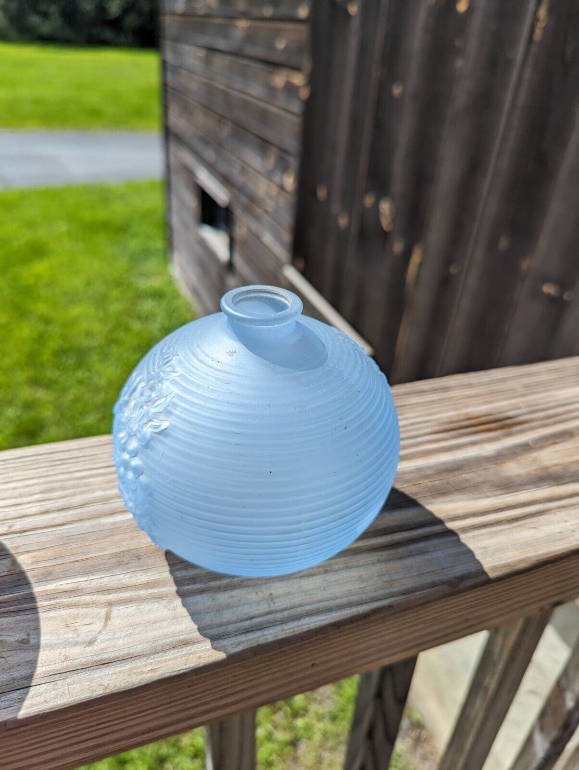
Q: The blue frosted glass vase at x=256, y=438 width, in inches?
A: My estimate is 5.5 inches.
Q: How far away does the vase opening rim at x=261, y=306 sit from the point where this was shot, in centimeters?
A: Maybe 38.6 centimeters.
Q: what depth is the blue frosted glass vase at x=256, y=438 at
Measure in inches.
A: Roughly 13.9 inches.
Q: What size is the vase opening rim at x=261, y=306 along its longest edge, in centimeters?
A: It's about 4.2 centimeters long.
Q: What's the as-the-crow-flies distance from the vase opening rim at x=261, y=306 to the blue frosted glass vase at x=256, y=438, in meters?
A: Best guess: 0.074 meters.
